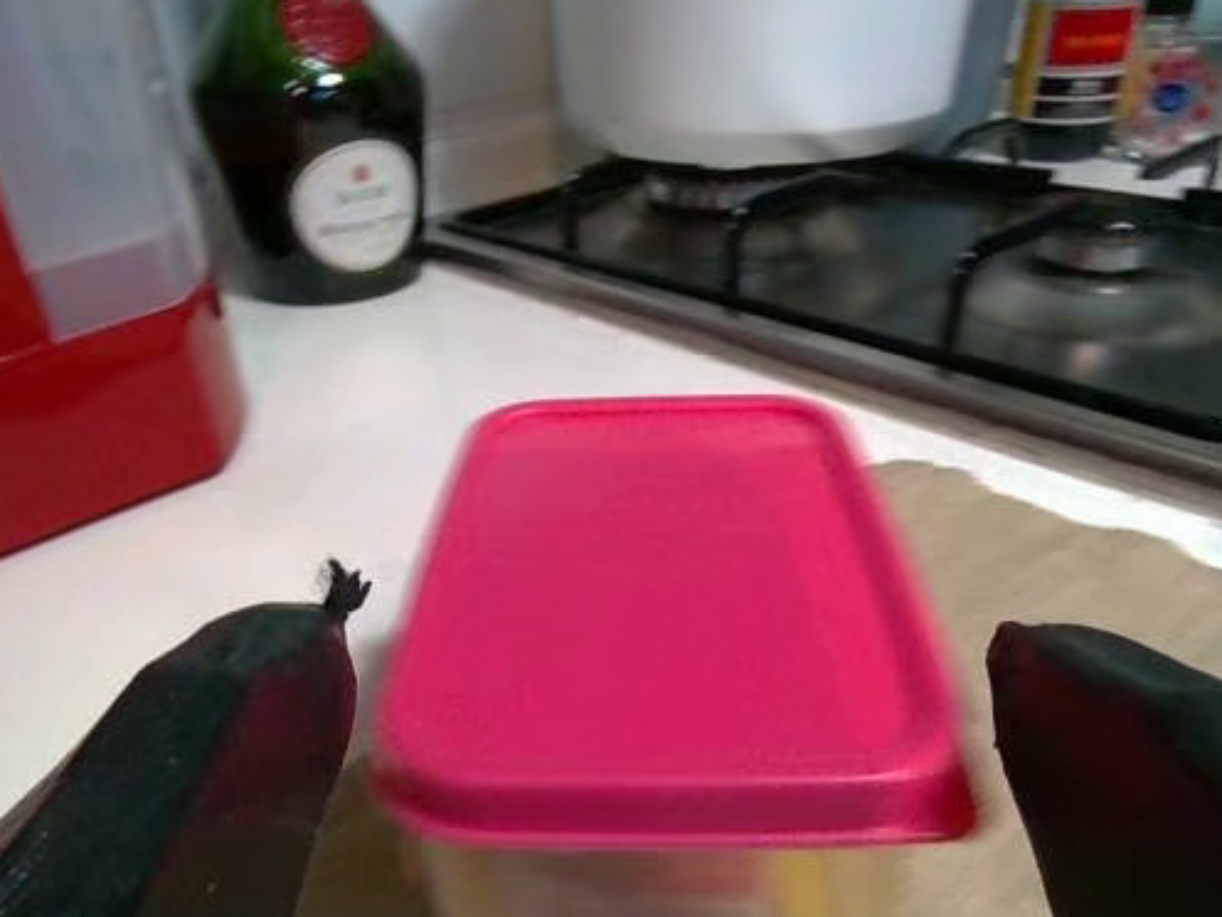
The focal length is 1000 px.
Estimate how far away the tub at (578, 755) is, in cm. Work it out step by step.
True size: about 6.3 cm
Edges: (370, 755), (964, 755)
Apparent size = 964 - 370 = 594 px
Distance from the camera = focal length * true size / apparent size = 1000 * 6.3 / 594 = 10.6 cm
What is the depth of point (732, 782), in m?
0.10
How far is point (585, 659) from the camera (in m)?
0.12
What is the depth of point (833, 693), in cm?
11.0
